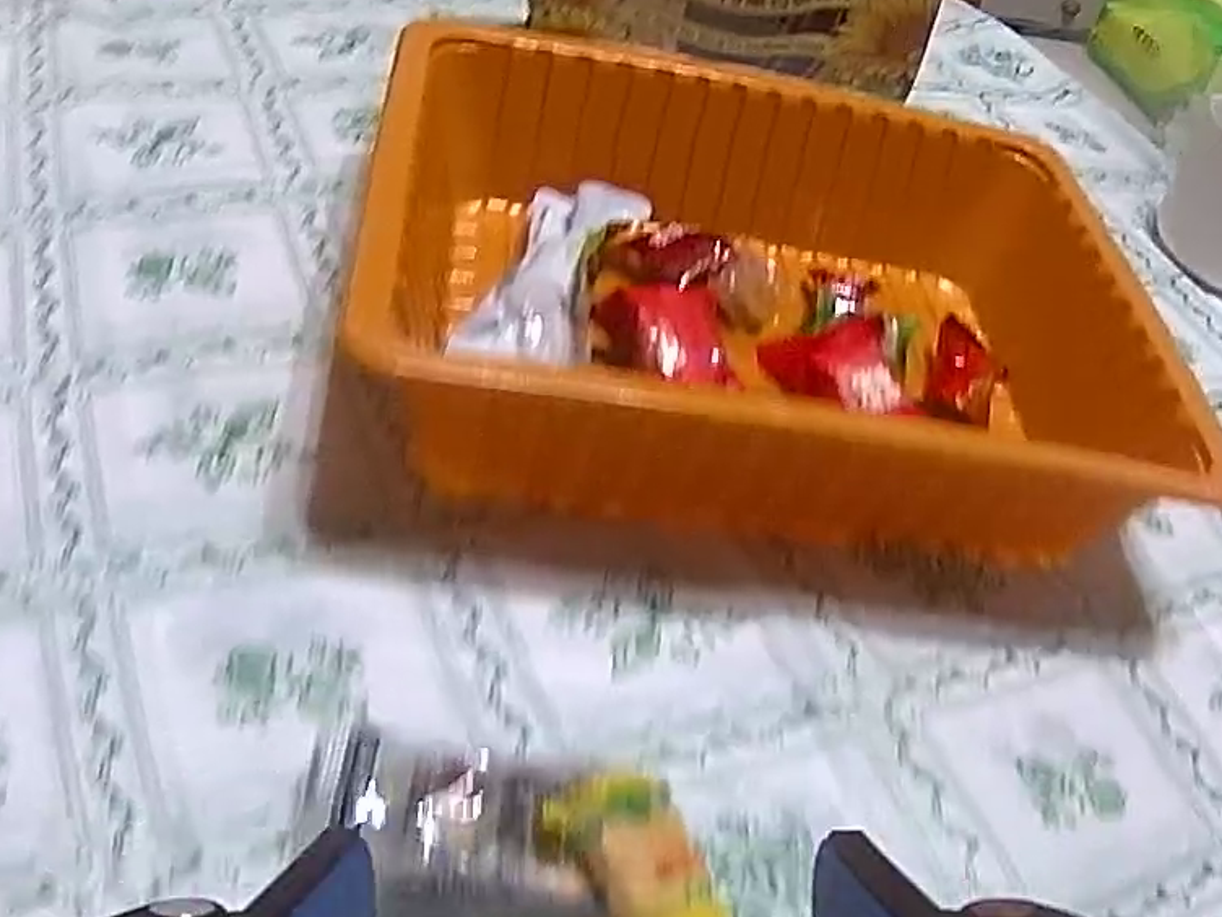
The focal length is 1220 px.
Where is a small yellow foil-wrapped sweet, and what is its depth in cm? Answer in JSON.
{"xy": [616, 825], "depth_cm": 26.0}
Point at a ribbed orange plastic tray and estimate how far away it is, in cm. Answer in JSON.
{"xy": [489, 112], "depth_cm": 44.3}
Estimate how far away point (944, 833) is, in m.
0.313
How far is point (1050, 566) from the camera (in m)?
0.395
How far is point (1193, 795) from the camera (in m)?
0.342
